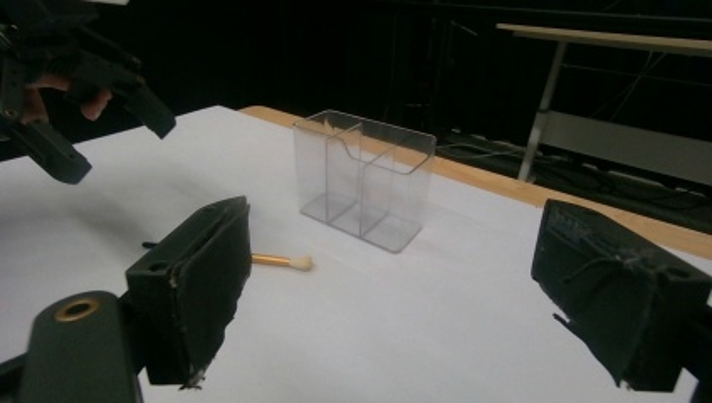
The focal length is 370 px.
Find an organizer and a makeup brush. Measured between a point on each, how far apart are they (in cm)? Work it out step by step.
Organizer: pixel (345, 193), depth ≈ 35.1 cm
Makeup brush: pixel (299, 264), depth ≈ 32.6 cm
Offset across the image ≈ 7.5 cm
Depth offset = 35.1 - 32.6 = 2.5 cm
Distance = √(offset across the image² + depth offset²) = √(7.5² + 2.5²) = 7.9 cm
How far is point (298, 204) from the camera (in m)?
0.42
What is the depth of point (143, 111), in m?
0.31
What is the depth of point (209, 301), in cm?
7.6
